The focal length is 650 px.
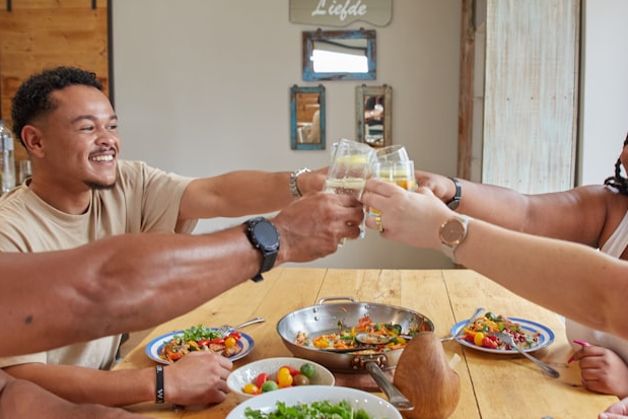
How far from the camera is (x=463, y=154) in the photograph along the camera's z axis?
4.32m

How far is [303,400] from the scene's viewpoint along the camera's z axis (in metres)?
1.20

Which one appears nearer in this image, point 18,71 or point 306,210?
point 306,210

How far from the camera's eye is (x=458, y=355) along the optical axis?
1.62 metres

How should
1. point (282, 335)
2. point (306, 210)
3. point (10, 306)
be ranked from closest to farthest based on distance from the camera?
point (10, 306) → point (306, 210) → point (282, 335)

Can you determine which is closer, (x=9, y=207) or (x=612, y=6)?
(x=9, y=207)

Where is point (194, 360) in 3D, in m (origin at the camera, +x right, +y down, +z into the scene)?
(-0.26, 0.33, 1.45)

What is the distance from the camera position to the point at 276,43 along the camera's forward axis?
460cm

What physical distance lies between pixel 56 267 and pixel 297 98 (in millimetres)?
3763

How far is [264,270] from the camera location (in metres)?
1.18

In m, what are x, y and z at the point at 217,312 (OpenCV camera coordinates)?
(-0.29, 0.32, 2.03)

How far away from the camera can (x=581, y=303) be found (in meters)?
1.04

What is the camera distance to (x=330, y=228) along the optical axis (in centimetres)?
135

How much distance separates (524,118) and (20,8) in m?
3.78

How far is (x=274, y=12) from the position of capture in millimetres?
4576

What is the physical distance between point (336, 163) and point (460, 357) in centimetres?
58

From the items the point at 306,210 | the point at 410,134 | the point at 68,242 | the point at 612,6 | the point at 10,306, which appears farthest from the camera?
the point at 410,134

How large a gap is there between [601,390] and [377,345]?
503 millimetres

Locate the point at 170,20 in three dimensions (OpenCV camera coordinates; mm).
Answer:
(-1032, -1370, 4698)

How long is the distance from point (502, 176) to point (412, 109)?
1.30m

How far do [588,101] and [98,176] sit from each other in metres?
2.41

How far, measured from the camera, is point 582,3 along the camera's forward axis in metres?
3.15

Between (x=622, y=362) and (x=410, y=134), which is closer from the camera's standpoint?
(x=622, y=362)
